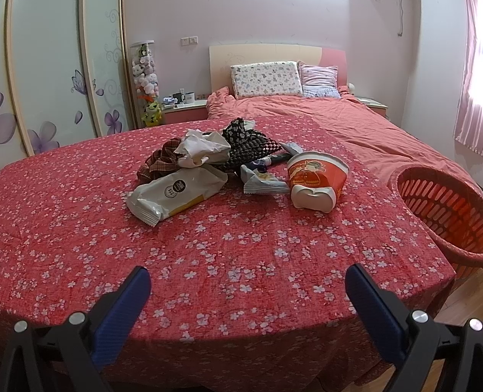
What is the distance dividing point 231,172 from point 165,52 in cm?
226.2

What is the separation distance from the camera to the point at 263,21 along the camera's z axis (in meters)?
1.89

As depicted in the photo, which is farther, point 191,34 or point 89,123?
point 191,34

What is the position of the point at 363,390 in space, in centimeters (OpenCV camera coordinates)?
(43.6, 70.0, 53.9)

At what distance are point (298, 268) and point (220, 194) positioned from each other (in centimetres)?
15.2

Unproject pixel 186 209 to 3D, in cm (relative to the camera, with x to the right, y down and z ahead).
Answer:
(-7.0, 1.7, 29.3)

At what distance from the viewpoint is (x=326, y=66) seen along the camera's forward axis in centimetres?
211.5

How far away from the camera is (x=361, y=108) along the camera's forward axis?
5.905 feet

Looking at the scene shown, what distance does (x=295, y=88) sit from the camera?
6.727 feet

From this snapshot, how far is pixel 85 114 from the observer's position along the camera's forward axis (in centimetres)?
133.1

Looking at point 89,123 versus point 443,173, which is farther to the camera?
point 89,123

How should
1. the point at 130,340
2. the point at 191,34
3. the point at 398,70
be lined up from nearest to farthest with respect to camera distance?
1. the point at 130,340
2. the point at 191,34
3. the point at 398,70

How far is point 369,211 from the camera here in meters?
0.27

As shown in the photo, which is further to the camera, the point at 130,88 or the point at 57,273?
the point at 130,88

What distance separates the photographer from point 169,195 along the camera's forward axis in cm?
29.1

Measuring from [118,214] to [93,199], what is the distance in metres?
0.08

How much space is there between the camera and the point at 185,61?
2053 mm

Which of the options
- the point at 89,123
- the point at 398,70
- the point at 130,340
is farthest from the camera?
the point at 398,70

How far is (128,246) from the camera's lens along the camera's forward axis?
0.785 feet

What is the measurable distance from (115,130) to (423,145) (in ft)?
7.92

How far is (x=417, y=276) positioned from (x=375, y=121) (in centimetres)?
168.9

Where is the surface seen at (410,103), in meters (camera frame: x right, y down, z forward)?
(2.270, -1.295, 2.382)

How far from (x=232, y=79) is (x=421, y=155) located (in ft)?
5.59
